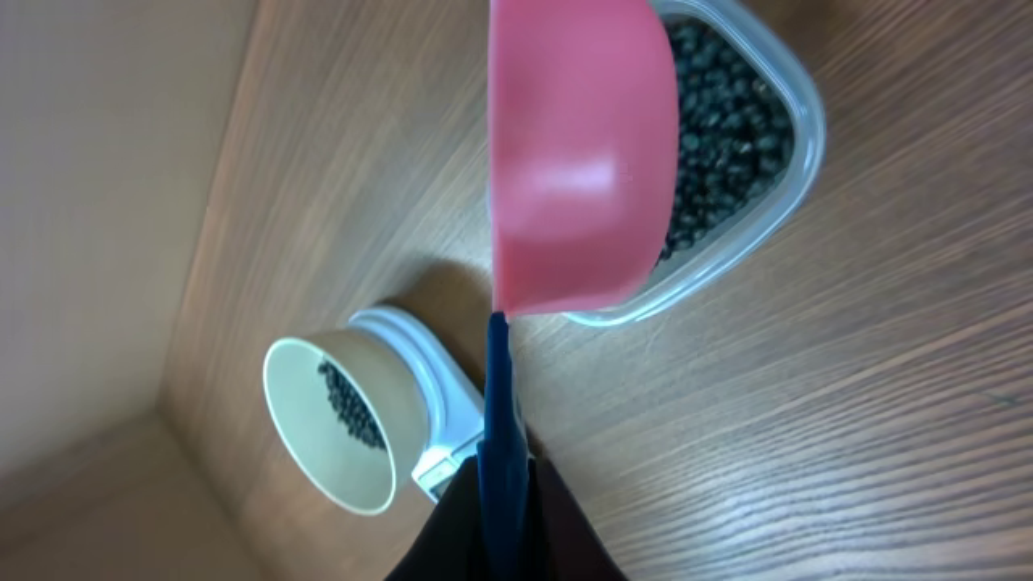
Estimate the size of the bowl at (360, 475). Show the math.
Physical size: about 16.0 cm
Edges: (321, 335), (384, 509)
Size in pixels = sqrt((384 - 321)^2 + (509 - 335)^2) = 185 px
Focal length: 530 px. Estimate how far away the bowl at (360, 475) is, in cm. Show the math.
Distance from the camera = focal length * physical size / size in pixels = 530 * 16.0 / 185 = 45.8 cm
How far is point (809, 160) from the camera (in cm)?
20.2
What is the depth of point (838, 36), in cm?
24.1
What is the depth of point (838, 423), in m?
0.302
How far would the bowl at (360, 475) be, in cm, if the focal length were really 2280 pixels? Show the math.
Distance from the camera = focal length * physical size / size in pixels = 2280 * 16.0 / 185 = 197.2 cm
